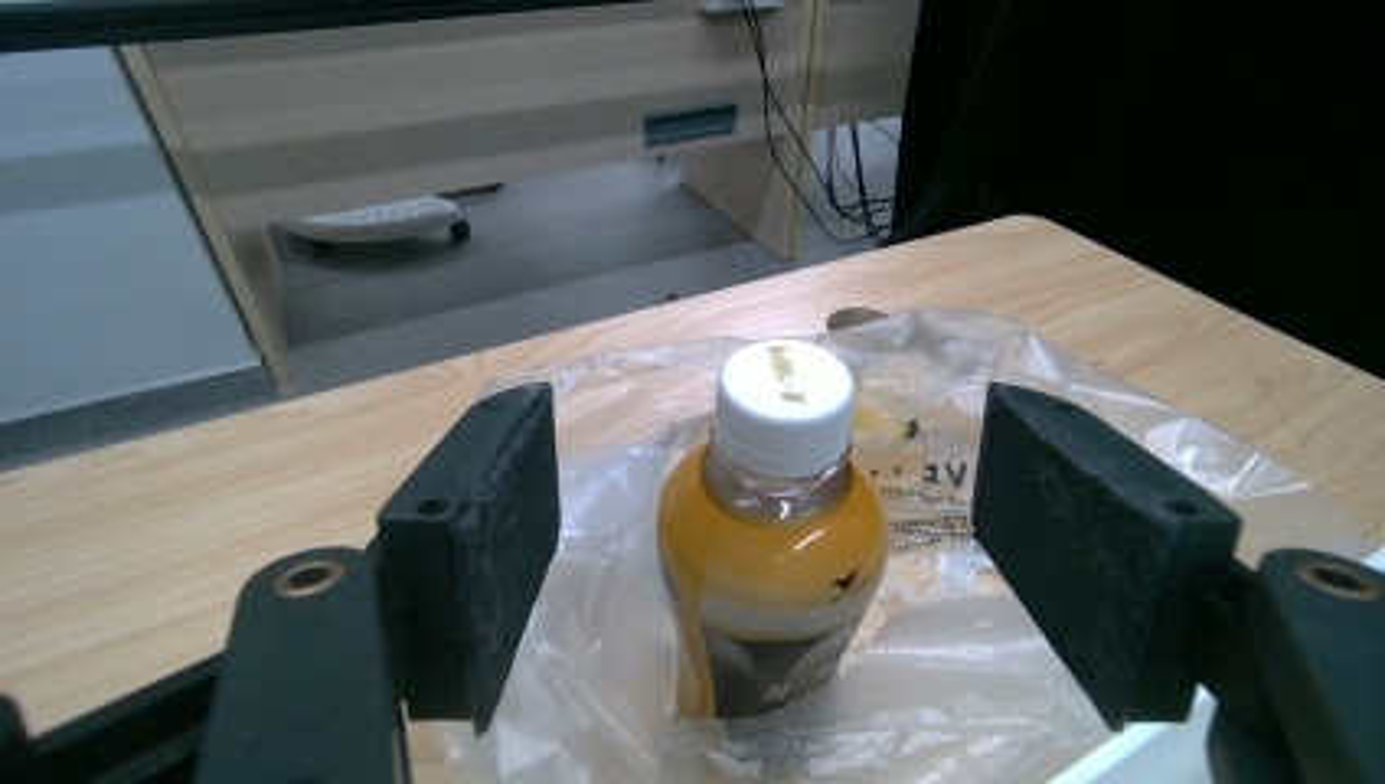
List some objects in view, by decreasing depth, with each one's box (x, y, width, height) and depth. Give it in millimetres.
- clear plastic bag: [444, 310, 925, 474]; 170 mm
- orange juice bottle: [657, 340, 231, 379]; 159 mm

